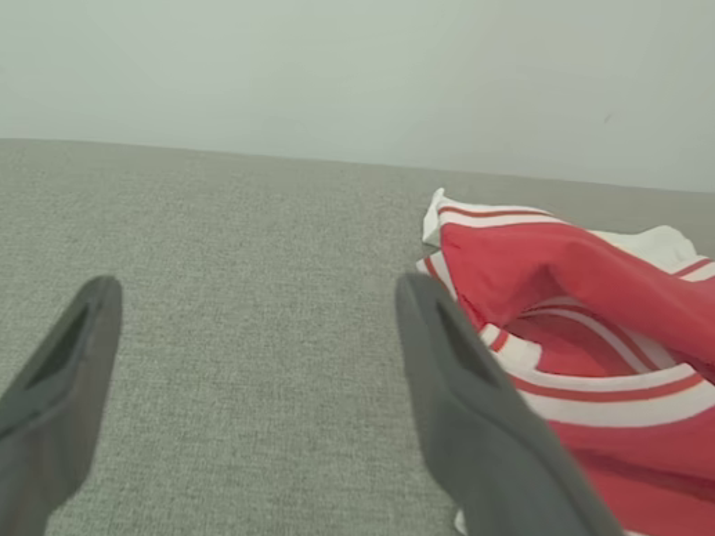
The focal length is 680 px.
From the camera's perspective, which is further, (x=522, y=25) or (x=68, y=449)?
(x=522, y=25)

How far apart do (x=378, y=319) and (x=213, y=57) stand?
0.40 meters

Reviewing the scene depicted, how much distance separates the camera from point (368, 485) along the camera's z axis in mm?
232

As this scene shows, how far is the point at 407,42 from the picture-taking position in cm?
61.3

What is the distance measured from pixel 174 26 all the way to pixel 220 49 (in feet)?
0.15

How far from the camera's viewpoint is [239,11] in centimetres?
58.9

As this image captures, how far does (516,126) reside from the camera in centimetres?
65.6

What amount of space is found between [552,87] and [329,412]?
48.1 cm

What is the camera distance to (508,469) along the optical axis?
0.259 ft

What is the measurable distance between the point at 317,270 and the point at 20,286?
0.14 meters

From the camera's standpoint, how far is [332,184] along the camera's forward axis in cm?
43.4

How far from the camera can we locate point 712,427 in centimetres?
23.9

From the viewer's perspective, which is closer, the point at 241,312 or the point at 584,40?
the point at 241,312

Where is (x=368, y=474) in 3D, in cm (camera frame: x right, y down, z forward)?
(0.3, 7.2, 23.5)

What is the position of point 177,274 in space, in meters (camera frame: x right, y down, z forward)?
(-0.088, 0.003, 0.320)

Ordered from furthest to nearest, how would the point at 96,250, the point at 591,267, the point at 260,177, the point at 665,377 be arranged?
the point at 260,177 > the point at 96,250 > the point at 591,267 > the point at 665,377

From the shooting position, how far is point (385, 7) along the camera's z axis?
23.54 inches

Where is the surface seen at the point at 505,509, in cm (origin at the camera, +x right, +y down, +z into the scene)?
(1.6, 2.7, 7.7)

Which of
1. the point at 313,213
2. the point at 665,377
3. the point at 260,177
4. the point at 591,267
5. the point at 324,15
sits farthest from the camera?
the point at 324,15

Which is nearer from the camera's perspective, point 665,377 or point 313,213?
point 665,377

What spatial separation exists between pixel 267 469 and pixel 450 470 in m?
0.15

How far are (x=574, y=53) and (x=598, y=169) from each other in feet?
0.38

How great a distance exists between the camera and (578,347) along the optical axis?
27.0 cm
